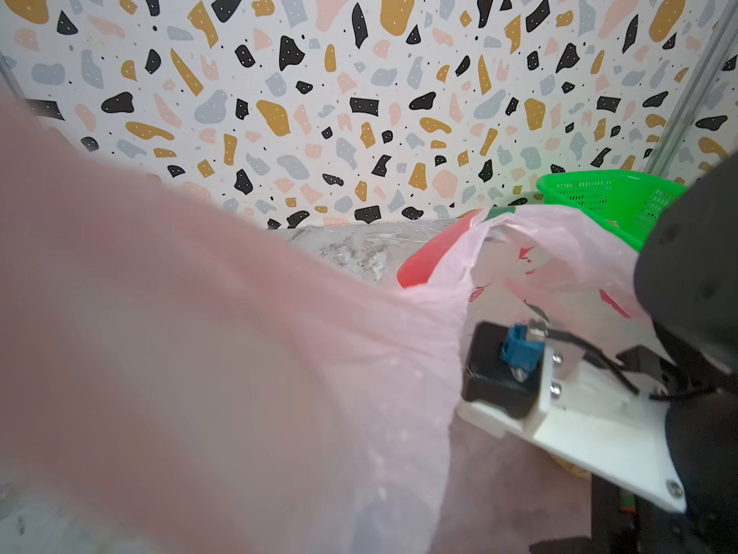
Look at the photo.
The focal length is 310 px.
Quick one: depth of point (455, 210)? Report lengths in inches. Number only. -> 27.9
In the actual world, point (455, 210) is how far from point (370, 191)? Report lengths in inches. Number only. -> 8.0
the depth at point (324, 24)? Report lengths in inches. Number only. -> 19.6
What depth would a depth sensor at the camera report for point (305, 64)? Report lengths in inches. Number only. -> 20.6
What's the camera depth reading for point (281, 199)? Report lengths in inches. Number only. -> 25.0
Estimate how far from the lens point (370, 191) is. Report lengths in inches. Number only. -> 25.8
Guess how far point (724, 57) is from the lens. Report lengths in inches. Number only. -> 23.0
